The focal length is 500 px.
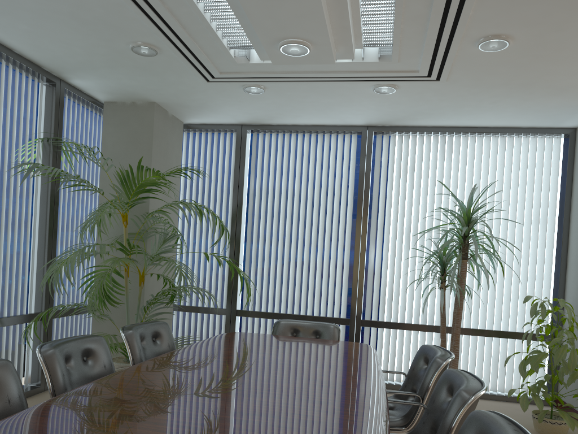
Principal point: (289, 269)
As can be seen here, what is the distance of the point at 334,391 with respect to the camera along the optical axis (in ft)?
8.58

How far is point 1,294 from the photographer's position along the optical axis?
4439 mm

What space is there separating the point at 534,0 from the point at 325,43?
1261mm

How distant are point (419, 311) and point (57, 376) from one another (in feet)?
13.6

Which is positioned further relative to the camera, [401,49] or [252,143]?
[252,143]

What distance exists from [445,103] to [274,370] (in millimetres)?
3318

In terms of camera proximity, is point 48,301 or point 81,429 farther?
point 48,301

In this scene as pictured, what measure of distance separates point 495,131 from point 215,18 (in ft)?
11.5

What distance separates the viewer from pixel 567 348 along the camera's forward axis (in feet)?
15.0

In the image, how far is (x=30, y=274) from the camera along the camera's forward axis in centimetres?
478

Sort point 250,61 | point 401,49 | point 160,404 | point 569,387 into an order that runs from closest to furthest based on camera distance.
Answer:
point 160,404, point 401,49, point 250,61, point 569,387

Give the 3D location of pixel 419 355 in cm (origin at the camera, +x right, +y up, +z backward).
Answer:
(97, -64, -372)

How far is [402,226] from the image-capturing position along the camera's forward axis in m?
5.82

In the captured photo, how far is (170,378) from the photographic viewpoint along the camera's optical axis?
2680 millimetres

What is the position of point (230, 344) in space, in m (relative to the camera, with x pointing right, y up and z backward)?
(-0.45, -0.57, -3.81)

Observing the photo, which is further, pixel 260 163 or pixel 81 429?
pixel 260 163

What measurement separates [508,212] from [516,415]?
2.19m

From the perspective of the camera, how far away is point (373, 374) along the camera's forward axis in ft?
10.1

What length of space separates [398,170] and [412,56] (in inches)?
82.5

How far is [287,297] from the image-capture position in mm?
6136

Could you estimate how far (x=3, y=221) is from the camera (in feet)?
14.3

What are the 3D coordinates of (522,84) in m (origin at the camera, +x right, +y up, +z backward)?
(2.00, 1.58, -4.25)

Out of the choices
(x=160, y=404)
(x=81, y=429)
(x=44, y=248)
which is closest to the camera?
(x=81, y=429)
